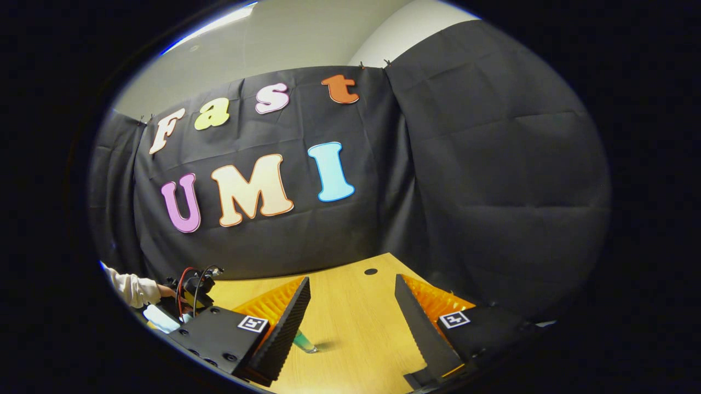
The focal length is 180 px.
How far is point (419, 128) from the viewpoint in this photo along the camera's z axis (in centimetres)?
90.0

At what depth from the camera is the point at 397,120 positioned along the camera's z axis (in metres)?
1.007

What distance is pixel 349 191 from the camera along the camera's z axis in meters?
0.838

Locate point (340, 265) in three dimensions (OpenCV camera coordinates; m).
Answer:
(-0.045, 0.352, 0.813)

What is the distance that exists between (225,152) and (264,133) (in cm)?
24.4

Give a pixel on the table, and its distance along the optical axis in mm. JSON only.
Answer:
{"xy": [350, 296], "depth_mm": 528}

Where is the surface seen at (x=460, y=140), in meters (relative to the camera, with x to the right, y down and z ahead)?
(0.506, -0.316, 0.649)

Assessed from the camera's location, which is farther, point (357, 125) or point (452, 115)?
point (357, 125)

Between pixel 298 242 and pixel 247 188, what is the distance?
37.4 cm

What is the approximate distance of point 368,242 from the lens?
33.76 inches

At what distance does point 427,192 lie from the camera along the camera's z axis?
92.0cm

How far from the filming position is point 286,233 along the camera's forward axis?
748 mm

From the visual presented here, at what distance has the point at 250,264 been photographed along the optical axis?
71.7 cm

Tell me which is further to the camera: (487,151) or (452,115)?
(452,115)

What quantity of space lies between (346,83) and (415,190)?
0.956m

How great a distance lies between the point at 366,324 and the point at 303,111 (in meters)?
1.137

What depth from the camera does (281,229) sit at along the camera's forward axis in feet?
2.441

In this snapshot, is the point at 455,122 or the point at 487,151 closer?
the point at 487,151
